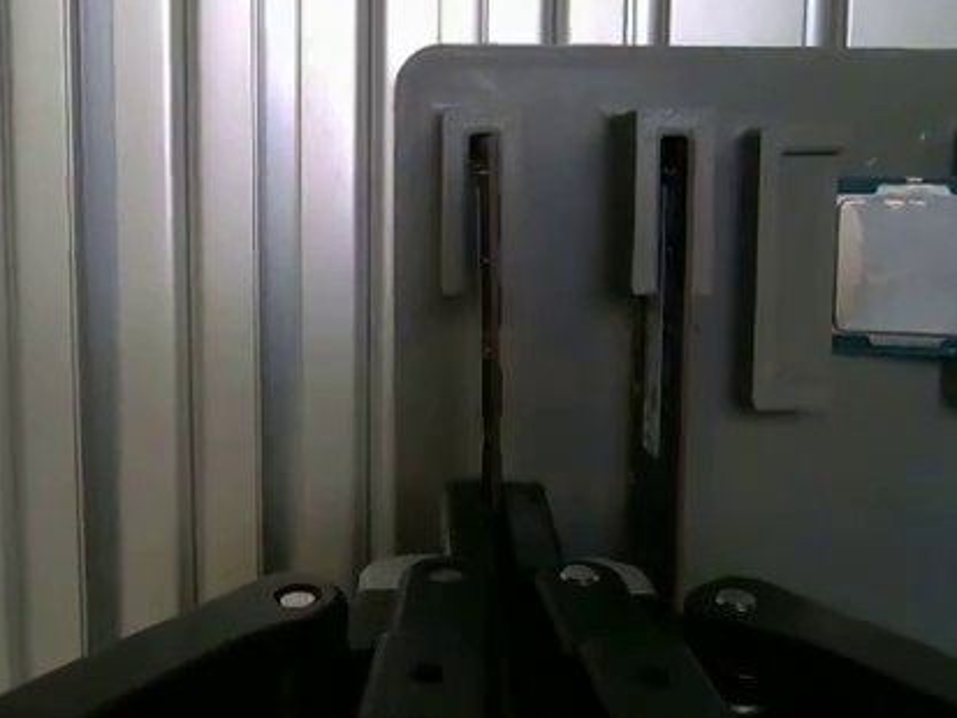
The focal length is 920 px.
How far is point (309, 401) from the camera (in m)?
0.203
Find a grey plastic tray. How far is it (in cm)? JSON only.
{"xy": [951, 503], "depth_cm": 20.1}
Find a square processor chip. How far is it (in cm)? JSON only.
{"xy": [921, 244], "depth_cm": 18.6}
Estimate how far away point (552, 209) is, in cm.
19.2
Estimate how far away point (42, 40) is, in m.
0.194
